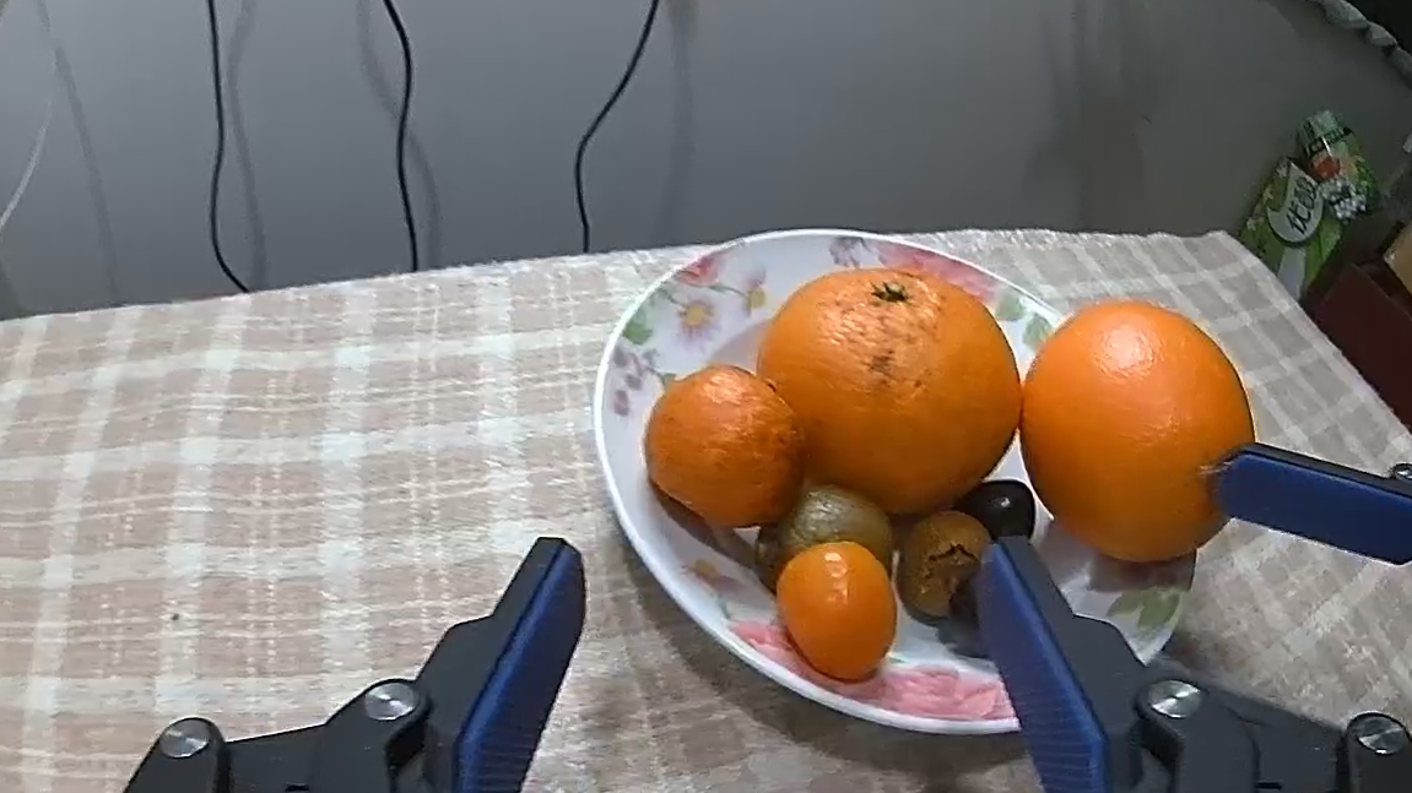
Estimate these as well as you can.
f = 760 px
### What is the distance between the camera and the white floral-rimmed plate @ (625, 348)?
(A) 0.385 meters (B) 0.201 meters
(B)

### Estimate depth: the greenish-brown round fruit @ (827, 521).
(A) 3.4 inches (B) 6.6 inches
(B)

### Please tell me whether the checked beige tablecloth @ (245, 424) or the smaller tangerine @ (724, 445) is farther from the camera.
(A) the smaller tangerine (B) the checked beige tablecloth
(B)

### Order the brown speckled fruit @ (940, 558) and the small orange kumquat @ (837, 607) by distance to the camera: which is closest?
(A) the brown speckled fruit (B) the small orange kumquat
(B)

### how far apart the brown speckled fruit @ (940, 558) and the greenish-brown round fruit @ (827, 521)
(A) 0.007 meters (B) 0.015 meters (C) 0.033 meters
(C)

